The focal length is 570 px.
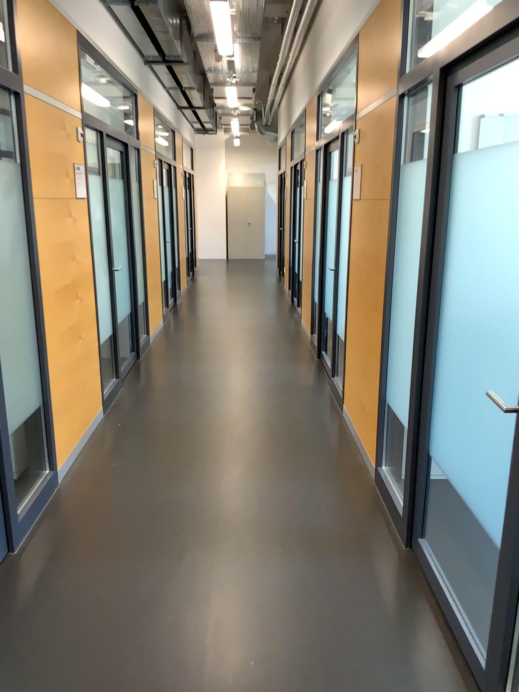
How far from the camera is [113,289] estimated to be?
469 centimetres

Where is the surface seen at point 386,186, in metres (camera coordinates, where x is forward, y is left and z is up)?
(2.91, -0.65, 0.77)

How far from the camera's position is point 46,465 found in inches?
118

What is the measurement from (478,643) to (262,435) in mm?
2008

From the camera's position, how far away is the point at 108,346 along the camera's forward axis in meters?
4.49

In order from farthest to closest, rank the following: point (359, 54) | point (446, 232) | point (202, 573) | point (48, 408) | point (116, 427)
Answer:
point (116, 427)
point (359, 54)
point (48, 408)
point (202, 573)
point (446, 232)

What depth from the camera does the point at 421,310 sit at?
7.82 ft

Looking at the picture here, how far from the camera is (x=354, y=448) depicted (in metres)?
3.68

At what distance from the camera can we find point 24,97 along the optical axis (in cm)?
280

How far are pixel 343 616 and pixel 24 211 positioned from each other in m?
2.33

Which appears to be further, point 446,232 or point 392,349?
point 392,349

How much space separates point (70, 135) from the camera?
341 cm

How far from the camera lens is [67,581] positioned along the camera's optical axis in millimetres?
2400

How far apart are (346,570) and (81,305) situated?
2230 millimetres

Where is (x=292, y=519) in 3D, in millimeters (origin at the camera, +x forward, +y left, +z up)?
(2881, -168, -906)

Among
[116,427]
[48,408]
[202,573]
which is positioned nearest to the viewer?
[202,573]

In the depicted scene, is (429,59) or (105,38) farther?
(105,38)

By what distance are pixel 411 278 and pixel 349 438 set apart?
1.48m

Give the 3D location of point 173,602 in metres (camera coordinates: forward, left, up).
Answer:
(2.28, 0.34, -1.05)

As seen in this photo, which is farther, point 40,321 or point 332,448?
point 332,448

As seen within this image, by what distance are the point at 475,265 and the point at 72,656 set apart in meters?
1.96

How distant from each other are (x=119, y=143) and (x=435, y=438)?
12.4ft

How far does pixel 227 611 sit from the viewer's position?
7.32 ft
